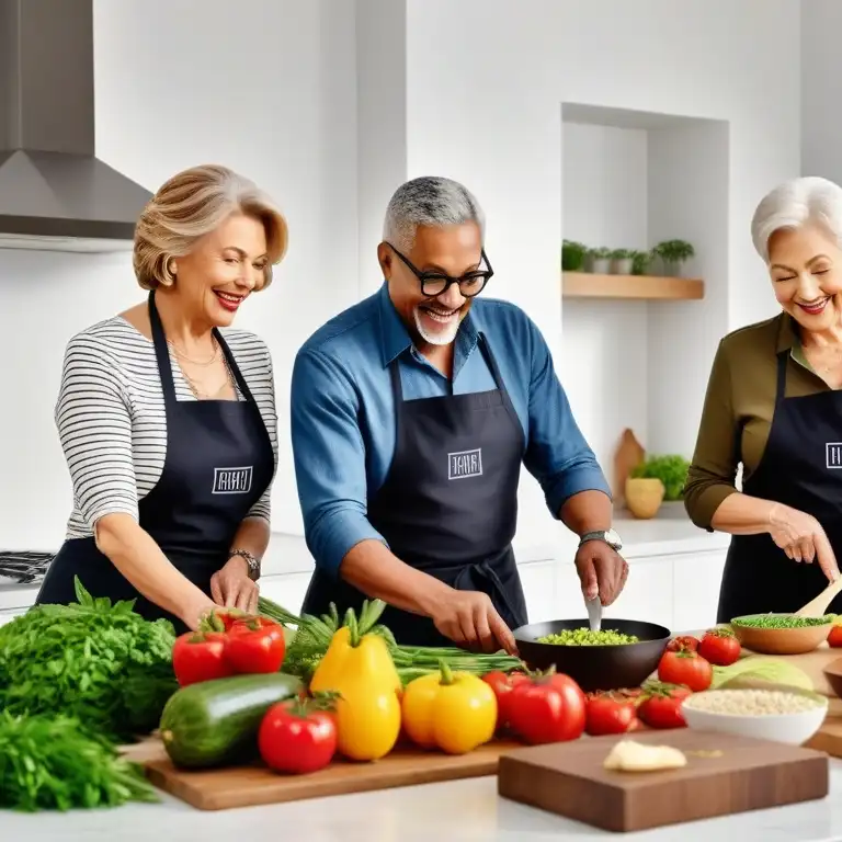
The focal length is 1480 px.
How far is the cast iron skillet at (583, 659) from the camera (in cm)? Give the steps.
Edge pixels: (514, 638), (669, 638)
Physical span ≈ 21.5 cm
Apparent span = 669 - 514 = 155 px
Distance from the camera = focal length * physical span / apparent span = 1480 * 21.5 / 155 = 205.3 cm
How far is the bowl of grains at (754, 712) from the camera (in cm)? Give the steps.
Edge pixels: (685, 699), (823, 722)
Physical span ≈ 17.2 cm
Apparent span = sqrt((823 - 685)^2 + (722 - 699)^2) = 140 px
Distance from the camera = focal length * physical span / apparent span = 1480 * 17.2 / 140 = 181.8 cm
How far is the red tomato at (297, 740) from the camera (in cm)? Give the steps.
Edge pixels: (257, 736), (337, 736)
Physical span ≈ 9.3 cm
Apparent span = 337 - 257 = 80 px
Distance from the camera = focal length * physical span / apparent span = 1480 * 9.3 / 80 = 172.1 cm
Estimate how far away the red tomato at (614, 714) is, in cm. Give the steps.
Edge pixels: (585, 714), (636, 714)
Physical span ≈ 6.7 cm
Apparent span = 636 - 585 = 51 px
Distance from the camera = focal length * physical span / apparent span = 1480 * 6.7 / 51 = 194.4 cm
